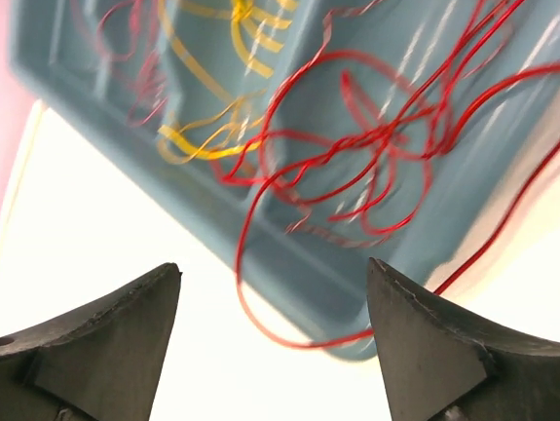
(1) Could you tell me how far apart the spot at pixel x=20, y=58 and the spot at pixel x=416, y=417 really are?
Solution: 528 mm.
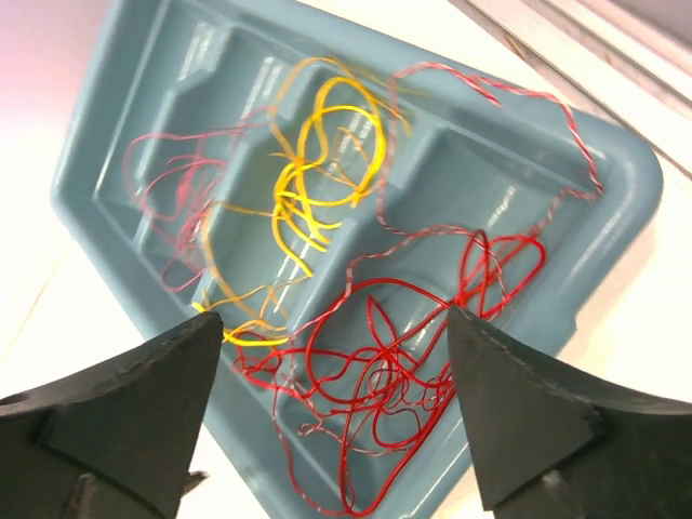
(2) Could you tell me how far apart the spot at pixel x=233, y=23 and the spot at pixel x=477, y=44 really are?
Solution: 216 mm.
